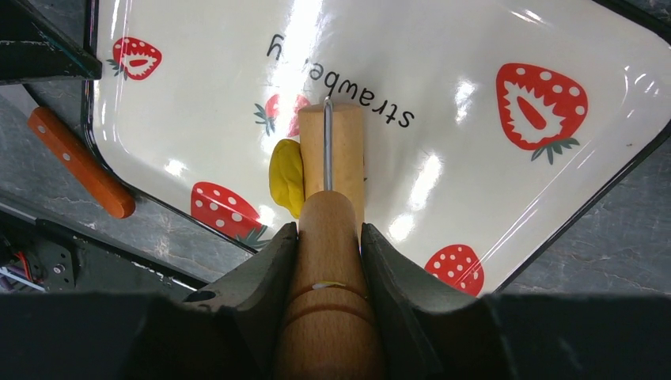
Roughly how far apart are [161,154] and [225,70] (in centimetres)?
10.0

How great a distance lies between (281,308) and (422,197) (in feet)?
0.554

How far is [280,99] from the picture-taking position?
0.242 meters

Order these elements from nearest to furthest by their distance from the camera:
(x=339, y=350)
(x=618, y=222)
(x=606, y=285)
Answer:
(x=339, y=350), (x=618, y=222), (x=606, y=285)

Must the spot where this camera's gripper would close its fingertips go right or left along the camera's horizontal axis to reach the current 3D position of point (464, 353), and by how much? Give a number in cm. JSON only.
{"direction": "right", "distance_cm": 2.0}

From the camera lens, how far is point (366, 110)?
0.232 meters

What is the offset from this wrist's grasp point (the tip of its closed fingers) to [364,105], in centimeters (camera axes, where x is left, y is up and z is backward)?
(-2.2, 7.5, -8.2)

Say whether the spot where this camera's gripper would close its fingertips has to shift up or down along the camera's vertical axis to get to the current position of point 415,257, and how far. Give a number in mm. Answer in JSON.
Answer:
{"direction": "down", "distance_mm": 37}

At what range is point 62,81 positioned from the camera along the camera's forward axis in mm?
282

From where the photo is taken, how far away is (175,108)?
0.870 ft

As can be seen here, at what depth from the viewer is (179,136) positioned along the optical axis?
0.906 feet

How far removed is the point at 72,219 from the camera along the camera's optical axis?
1.183 ft

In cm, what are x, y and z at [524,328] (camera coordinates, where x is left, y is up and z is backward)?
(-1.9, -1.4, -3.4)

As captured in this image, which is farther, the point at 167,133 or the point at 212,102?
the point at 167,133

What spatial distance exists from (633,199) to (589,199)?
0.029 meters

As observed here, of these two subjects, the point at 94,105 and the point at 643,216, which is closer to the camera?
the point at 643,216

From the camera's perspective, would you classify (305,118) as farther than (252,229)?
No

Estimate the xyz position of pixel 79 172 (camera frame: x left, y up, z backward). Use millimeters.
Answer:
(226, 16, -300)

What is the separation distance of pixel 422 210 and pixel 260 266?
7.24 inches

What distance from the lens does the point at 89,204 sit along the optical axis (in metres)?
0.343

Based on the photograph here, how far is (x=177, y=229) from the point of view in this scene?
0.330m

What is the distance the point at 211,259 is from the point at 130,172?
10.9 centimetres

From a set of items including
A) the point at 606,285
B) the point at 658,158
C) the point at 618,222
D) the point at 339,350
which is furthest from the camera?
the point at 606,285

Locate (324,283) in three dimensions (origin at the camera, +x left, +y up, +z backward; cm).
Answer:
(0.3, -2.8, -10.5)

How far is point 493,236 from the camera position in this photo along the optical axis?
0.828 feet

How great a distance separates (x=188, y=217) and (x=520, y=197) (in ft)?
0.874

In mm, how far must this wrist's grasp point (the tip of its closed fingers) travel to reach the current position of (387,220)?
126
